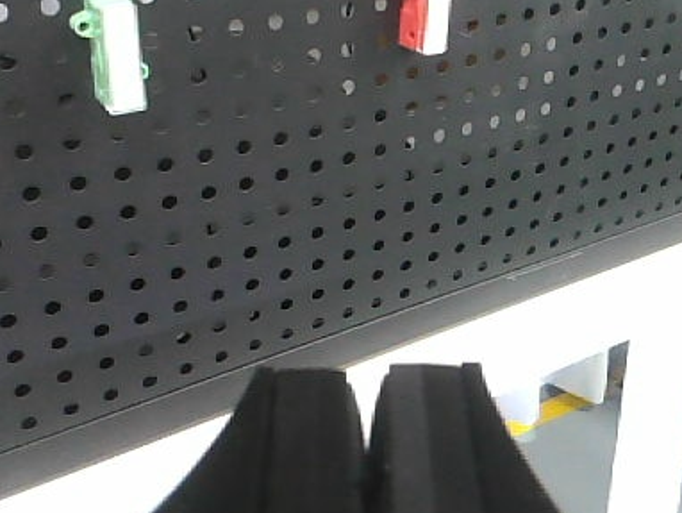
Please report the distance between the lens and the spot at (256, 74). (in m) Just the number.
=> 0.326
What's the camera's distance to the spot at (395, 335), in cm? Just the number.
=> 42.8
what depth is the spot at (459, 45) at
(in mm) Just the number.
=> 369
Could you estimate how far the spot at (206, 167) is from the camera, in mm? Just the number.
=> 333
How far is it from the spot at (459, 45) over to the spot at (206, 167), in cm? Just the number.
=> 12.1
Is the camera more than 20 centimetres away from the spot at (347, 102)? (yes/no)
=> Yes
